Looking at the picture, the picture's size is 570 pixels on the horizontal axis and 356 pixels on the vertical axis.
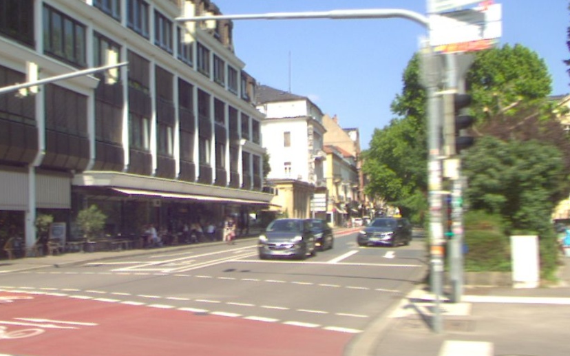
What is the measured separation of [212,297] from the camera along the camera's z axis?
43.6 feet

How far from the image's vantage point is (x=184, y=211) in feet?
156

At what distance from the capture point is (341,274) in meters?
19.2

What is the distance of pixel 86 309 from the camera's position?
36.2 feet

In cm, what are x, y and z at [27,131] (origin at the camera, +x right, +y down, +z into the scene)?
(-1046, -185, 2630)

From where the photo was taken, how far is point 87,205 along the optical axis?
35.9 m

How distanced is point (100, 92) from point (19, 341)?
2642 cm

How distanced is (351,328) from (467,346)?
6.14 feet

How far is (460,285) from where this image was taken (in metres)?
12.8

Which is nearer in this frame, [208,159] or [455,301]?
[455,301]

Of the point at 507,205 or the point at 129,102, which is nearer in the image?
the point at 507,205

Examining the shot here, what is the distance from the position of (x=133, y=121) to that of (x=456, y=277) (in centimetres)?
2758

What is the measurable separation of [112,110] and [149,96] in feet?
17.7

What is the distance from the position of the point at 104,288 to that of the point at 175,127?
2989cm

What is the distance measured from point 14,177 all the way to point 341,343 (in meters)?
21.0

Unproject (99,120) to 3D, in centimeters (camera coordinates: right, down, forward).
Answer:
(-932, -279, 3312)

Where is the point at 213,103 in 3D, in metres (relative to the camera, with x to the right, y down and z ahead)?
(-5.59, -5.45, 51.81)

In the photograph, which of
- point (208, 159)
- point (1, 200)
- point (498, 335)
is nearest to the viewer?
point (498, 335)

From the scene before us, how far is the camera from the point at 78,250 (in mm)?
31235

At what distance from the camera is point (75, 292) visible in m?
13.6

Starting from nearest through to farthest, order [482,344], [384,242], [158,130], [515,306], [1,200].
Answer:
1. [482,344]
2. [515,306]
3. [1,200]
4. [384,242]
5. [158,130]

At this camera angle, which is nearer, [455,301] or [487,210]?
[455,301]

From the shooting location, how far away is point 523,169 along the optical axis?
16548mm
